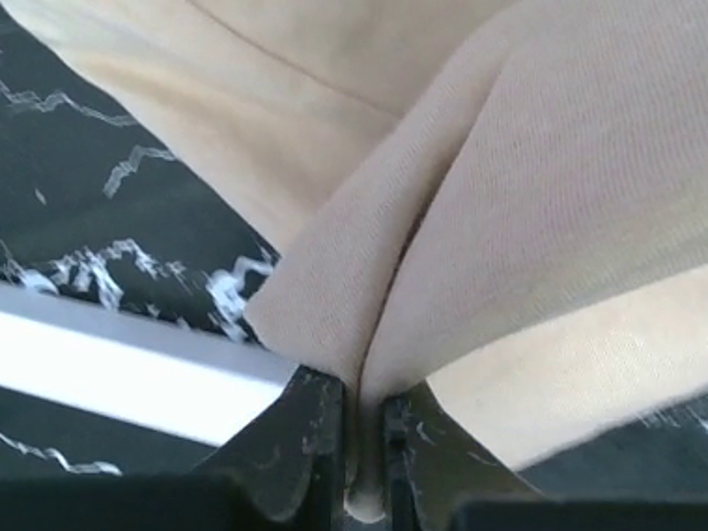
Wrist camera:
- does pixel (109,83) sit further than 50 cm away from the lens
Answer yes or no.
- No.
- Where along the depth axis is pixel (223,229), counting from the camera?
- 23.5 cm.
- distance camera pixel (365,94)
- 20.0 cm.
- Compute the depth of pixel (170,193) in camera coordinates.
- 23.5 cm.
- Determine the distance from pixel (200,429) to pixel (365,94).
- 11.9 cm.
